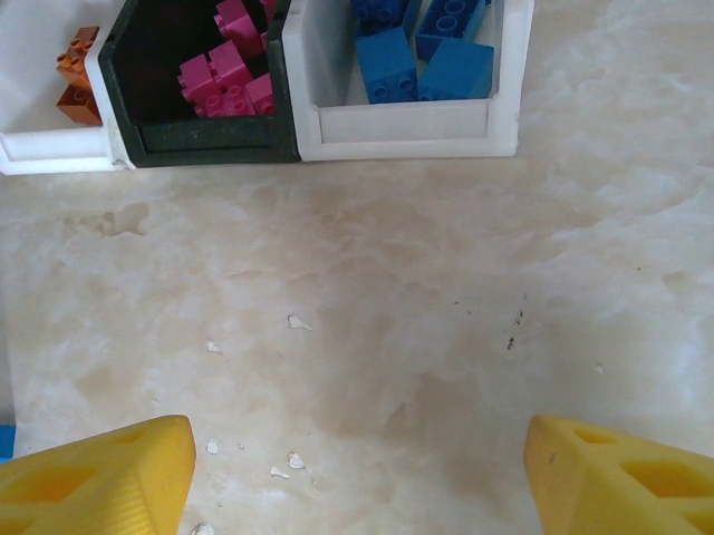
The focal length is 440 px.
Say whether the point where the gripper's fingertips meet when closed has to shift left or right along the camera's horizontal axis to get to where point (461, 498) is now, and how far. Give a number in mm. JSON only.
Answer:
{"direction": "right", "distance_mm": 45}

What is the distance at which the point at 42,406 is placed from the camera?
26.5cm

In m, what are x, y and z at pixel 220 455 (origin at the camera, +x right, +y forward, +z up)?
(-0.071, 0.227, -0.095)

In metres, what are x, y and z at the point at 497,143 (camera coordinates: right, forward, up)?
(0.072, 0.226, 0.067)

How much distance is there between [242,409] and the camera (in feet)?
0.768

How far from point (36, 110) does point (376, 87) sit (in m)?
0.273

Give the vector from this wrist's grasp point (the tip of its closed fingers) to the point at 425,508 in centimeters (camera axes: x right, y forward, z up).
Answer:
(3.0, 10.1, -7.0)

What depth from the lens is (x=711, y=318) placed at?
0.650ft

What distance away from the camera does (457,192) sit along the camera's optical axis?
0.841 ft

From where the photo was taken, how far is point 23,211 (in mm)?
342

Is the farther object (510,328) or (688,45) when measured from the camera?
(688,45)

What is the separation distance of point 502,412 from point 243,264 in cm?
16.9

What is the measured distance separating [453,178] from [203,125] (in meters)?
0.155

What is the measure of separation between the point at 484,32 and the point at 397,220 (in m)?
0.150

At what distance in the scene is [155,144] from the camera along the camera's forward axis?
280mm

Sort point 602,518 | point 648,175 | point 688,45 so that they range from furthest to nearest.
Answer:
point 688,45 > point 648,175 > point 602,518

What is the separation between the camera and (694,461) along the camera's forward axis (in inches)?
2.73

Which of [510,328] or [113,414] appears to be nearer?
[510,328]

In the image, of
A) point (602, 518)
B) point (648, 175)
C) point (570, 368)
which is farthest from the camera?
point (648, 175)

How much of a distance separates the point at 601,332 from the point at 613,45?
0.189 m

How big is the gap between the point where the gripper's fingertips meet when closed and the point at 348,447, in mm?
130

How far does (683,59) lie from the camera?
25.6 centimetres

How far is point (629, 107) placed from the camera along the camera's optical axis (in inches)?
9.92

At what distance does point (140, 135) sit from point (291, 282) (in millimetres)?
138

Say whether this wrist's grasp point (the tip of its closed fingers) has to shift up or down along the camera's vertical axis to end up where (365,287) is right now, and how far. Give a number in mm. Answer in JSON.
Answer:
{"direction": "up", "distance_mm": 27}

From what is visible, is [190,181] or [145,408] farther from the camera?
[190,181]

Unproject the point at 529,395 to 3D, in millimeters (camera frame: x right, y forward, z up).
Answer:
(80, 204, -57)
